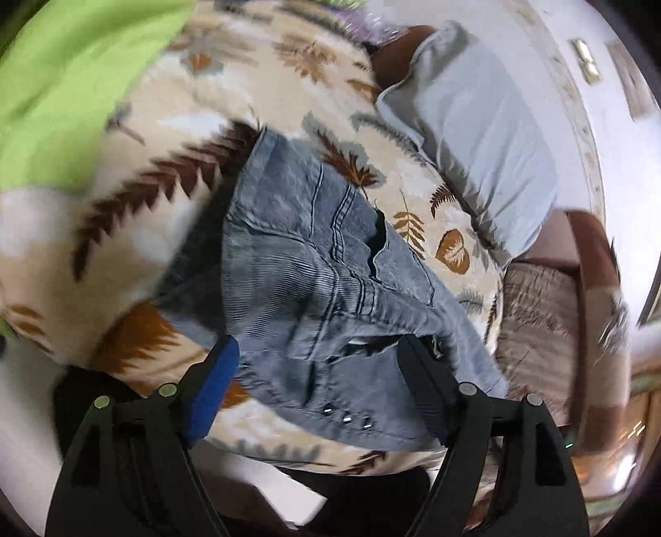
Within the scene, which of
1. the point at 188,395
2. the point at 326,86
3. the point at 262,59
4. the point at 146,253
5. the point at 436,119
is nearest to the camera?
the point at 188,395

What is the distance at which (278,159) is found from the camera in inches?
7.66

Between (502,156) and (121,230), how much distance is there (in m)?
0.70

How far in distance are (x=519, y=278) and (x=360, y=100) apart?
76.1cm

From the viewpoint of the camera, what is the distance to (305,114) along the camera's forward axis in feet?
0.95

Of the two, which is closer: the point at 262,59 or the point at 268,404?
the point at 268,404

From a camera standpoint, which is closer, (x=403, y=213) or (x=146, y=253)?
(x=146, y=253)

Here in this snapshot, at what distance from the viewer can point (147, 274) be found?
0.514 feet

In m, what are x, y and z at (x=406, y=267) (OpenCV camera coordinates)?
(0.099, -0.002, 0.275)

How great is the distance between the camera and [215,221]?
193 millimetres

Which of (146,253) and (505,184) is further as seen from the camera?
(505,184)

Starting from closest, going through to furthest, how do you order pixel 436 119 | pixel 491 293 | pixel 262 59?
pixel 262 59, pixel 436 119, pixel 491 293

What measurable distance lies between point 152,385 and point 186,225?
0.429 ft

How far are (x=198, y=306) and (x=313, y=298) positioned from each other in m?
0.08

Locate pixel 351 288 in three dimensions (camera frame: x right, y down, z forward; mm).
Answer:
(22, 13, 171)

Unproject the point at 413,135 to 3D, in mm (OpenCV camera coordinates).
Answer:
(191, -272, 435)

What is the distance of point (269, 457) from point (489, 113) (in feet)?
2.35

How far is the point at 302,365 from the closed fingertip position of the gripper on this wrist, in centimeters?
8.4

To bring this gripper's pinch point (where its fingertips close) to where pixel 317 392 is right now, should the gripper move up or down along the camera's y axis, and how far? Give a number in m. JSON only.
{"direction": "down", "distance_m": 0.074}

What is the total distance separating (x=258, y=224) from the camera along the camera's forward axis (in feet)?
0.52

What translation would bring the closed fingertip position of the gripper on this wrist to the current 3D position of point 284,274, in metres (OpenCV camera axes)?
(-0.021, -0.032, 0.023)

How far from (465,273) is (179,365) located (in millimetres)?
559

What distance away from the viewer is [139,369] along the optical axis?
14.6 cm

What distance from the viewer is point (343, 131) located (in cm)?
33.3

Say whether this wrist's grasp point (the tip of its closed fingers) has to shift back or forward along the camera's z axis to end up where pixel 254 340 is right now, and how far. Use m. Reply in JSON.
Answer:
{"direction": "forward", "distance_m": 0.025}

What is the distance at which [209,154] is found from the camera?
0.659ft

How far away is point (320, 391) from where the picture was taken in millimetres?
208
